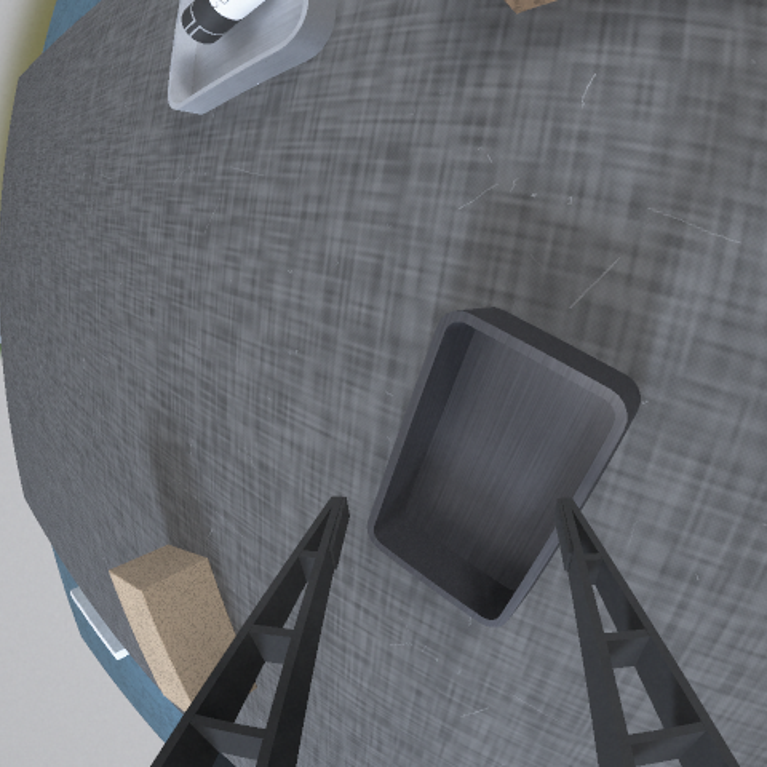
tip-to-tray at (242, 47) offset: 133 millimeters left, then 175 millimeters up, then 198 millimeters forward
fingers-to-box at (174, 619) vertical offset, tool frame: 208 millimeters down
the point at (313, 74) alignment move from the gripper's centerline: 75 millimeters left, then 144 millimeters up
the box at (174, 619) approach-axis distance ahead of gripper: 76 millimeters
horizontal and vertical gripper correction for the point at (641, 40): 70 millimeters right, then 149 millimeters up
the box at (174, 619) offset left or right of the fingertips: 221 millimeters left
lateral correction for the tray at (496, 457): 18 millimeters right
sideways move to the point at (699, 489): 92 millimeters right
